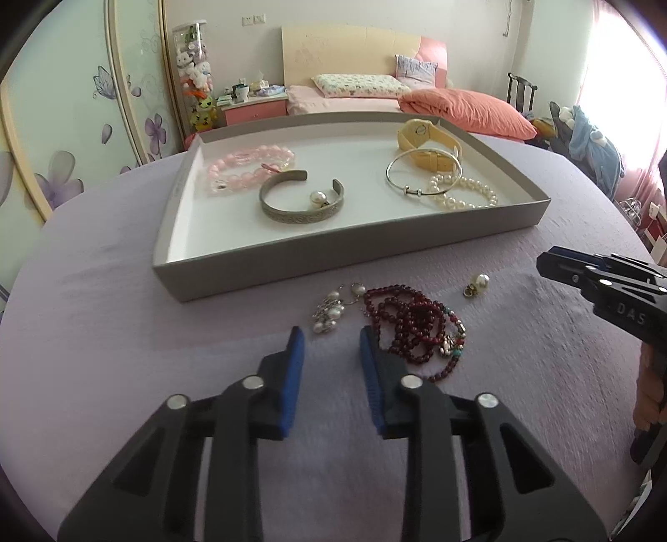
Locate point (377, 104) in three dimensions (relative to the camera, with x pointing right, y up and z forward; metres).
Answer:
(0.280, 1.052, 1.341)

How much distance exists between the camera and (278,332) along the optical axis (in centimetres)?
13.2

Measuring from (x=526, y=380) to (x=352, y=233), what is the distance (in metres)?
0.139

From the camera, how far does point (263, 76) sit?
1.509m

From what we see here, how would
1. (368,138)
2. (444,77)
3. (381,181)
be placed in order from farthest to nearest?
(444,77) > (368,138) > (381,181)

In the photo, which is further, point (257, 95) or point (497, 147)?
point (257, 95)

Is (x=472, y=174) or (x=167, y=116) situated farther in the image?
(x=167, y=116)

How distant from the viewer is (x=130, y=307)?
0.134m

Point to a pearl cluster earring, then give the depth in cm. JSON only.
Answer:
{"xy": [334, 310], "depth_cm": 13.6}

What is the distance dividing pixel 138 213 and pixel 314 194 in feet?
0.595

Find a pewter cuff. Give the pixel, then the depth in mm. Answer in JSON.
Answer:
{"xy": [302, 203], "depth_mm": 198}

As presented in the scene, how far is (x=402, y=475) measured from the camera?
8.6cm

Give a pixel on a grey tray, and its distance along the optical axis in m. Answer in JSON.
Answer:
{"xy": [334, 253], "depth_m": 0.144}

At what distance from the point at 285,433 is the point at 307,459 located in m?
0.047

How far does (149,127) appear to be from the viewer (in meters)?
1.031

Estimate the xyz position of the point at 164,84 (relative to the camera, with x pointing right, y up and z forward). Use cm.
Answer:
(-120.8, 135.0, 115.0)

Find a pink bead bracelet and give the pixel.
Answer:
(250,165)

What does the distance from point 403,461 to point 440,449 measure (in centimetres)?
6.1

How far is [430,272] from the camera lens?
0.523 ft

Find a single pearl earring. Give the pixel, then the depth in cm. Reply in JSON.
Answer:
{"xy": [477, 283], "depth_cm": 14.6}

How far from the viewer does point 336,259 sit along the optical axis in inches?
5.87

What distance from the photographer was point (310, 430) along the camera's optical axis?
101 millimetres

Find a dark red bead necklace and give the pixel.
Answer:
(412,329)
